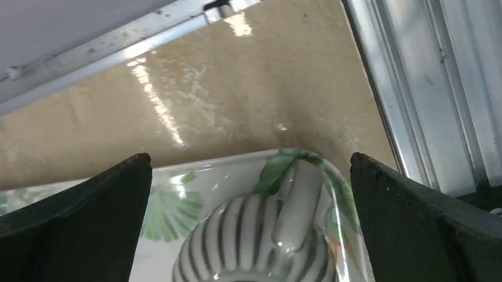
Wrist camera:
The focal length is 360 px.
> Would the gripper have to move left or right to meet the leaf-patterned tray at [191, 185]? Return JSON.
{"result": "left"}
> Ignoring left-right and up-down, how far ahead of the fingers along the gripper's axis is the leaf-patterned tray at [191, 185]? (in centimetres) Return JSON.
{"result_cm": 5.6}
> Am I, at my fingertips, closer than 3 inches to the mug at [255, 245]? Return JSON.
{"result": true}
